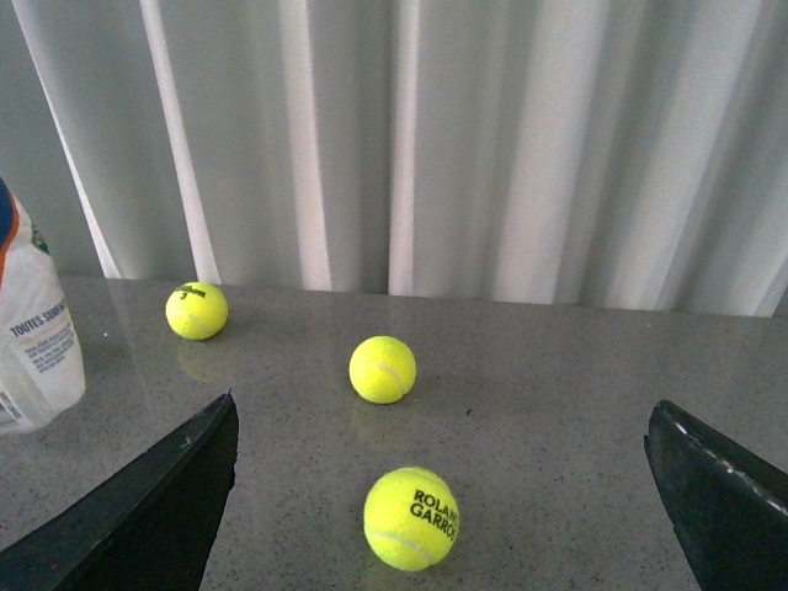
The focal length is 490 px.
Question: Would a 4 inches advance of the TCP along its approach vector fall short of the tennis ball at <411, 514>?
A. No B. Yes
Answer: B

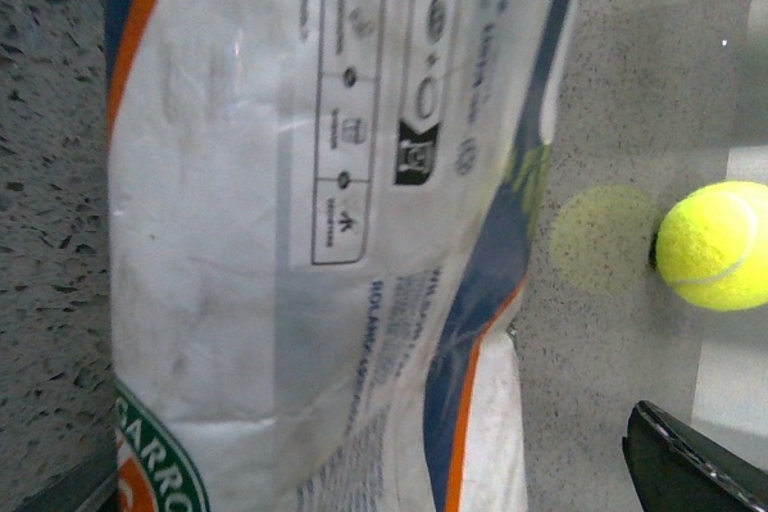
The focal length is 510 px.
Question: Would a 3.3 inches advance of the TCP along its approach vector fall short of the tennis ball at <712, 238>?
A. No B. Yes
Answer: B

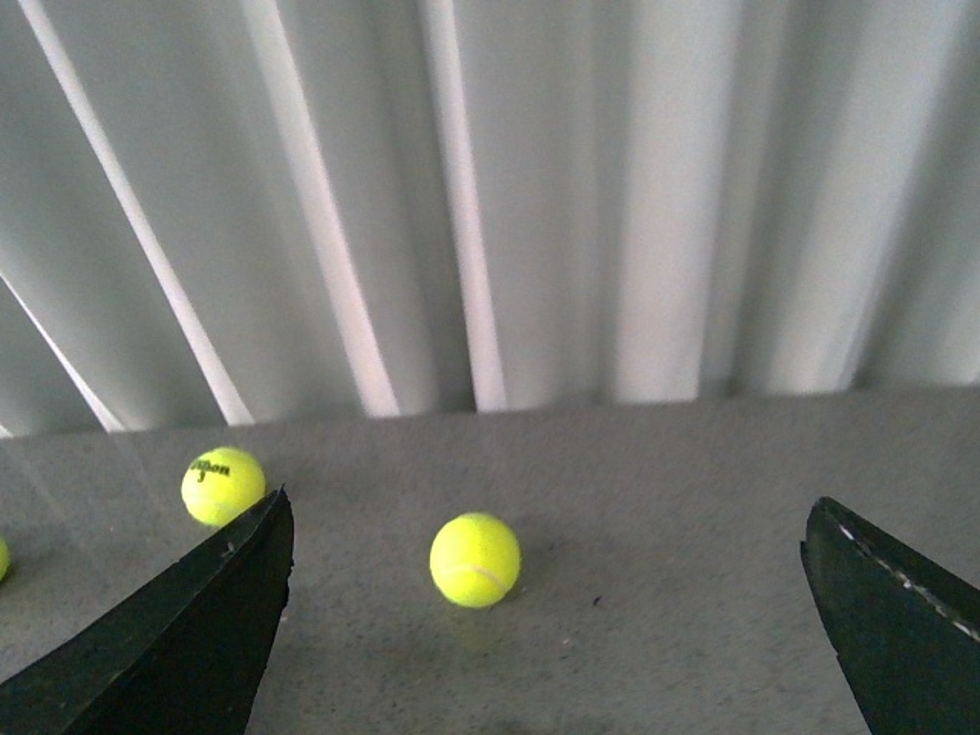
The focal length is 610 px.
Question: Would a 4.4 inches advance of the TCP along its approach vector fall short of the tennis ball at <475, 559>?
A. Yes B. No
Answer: A

